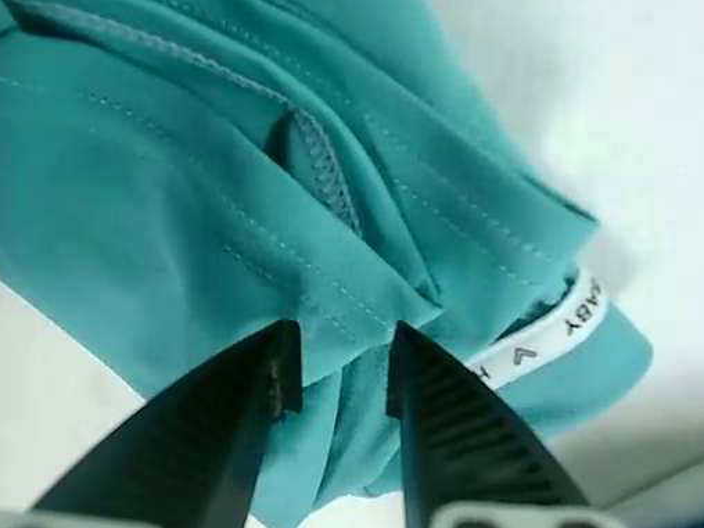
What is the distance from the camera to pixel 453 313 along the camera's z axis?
0.429 ft

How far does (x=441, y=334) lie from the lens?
0.440ft

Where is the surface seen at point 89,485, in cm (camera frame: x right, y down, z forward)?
(-3.5, 2.9, 8.3)

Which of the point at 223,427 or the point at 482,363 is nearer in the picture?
the point at 223,427

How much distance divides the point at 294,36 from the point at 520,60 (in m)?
0.04

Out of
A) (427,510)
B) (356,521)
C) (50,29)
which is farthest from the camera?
(356,521)

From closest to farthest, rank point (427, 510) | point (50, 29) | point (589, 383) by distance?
point (427, 510) < point (50, 29) < point (589, 383)

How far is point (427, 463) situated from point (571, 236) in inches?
2.05

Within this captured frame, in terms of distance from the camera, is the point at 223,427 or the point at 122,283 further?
the point at 122,283

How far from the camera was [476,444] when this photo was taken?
0.10 m

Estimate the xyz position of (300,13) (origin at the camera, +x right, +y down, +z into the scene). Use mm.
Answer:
(-9, -44, 110)

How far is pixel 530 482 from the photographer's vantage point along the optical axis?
0.284ft

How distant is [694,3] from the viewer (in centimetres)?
11.4

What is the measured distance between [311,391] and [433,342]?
0.03m

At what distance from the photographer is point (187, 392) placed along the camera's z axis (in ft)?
0.35

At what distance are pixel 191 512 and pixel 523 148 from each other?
0.09 metres

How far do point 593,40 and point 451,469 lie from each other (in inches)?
3.28

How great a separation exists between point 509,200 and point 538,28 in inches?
1.30

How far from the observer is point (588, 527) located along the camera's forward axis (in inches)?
3.00

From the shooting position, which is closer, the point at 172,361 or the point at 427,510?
the point at 427,510

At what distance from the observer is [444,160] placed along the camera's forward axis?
117mm

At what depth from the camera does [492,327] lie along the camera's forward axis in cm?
12.9

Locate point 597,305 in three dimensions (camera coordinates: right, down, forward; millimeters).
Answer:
(49, 8, 127)
